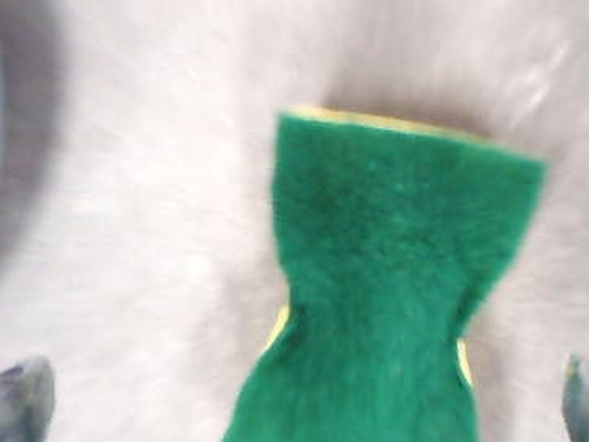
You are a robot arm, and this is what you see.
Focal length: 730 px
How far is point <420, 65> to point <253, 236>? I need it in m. 0.068
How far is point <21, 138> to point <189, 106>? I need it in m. 0.052
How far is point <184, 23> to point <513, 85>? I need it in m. 0.096
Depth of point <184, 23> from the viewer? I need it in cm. 21.6
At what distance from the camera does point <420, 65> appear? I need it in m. 0.207
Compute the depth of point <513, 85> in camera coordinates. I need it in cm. 20.4
